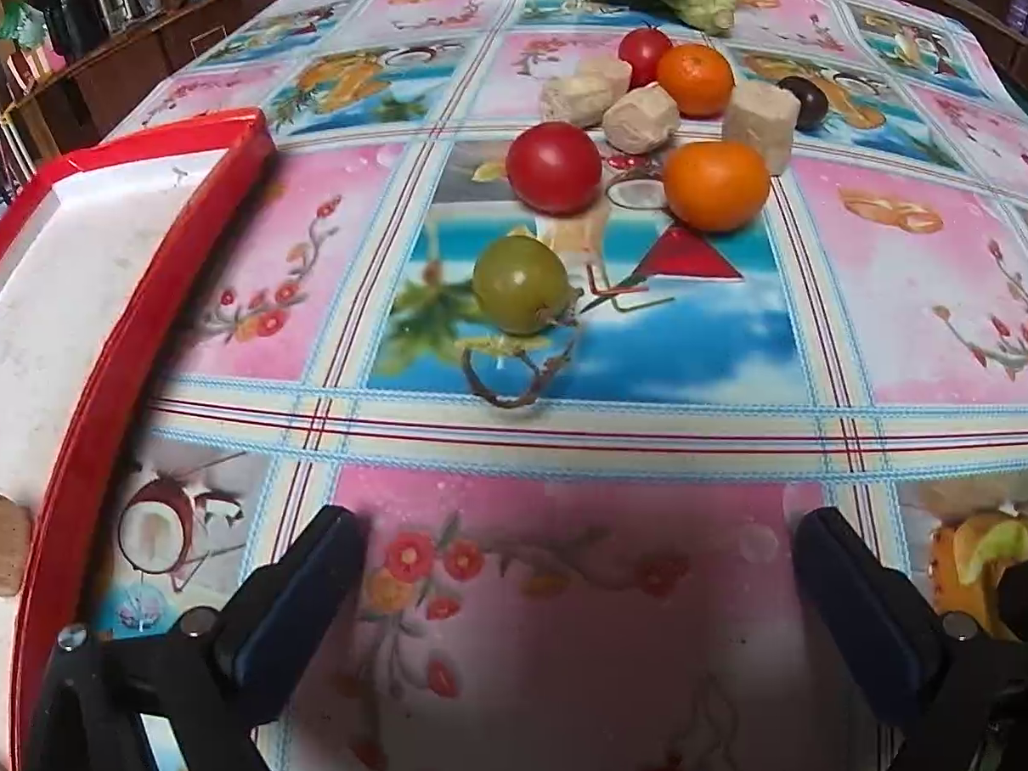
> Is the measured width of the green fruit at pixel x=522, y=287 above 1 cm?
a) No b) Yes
b
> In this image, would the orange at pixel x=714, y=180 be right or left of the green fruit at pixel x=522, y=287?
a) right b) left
a
